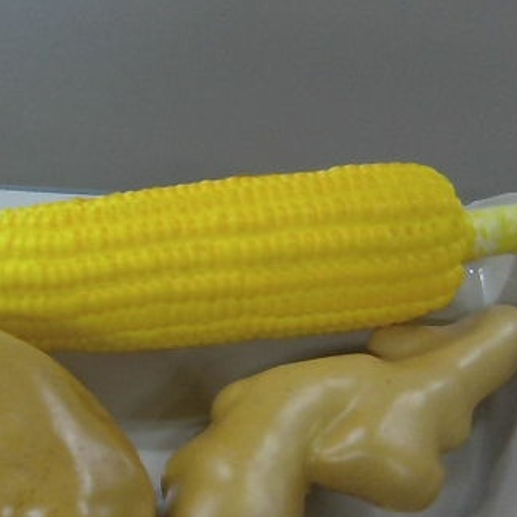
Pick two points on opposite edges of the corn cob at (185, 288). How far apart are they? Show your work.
Real size ≈ 4.7 cm
Opposite edges: (175, 186), (191, 344)
Apparent size = sqrt((191 - 175)^2 + (344 - 186)^2) = 159 px
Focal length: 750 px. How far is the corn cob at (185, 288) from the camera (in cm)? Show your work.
Distance = focal length * real size / apparent size = 750 * 4.7 / 159 = 22.2 cm
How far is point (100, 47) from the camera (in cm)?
38.1
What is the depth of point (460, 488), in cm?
24.0
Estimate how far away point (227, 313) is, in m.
0.220
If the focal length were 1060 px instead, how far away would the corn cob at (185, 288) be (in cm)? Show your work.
Distance = focal length * real size / apparent size = 1060 * 4.7 / 159 = 31.3 cm
